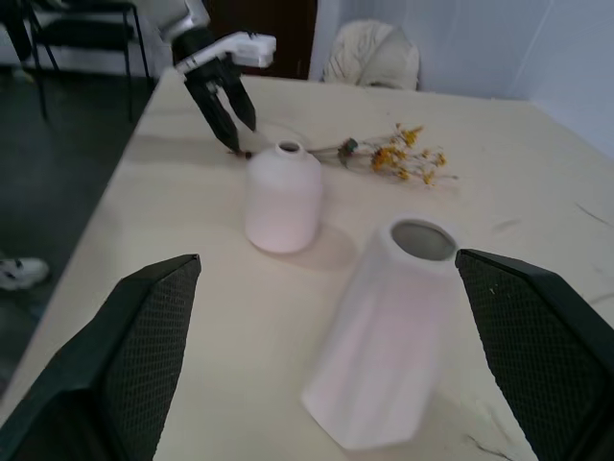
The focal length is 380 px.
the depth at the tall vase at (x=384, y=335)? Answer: 19 centimetres.
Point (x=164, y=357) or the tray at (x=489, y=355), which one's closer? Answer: No tray in view, so I can't say.
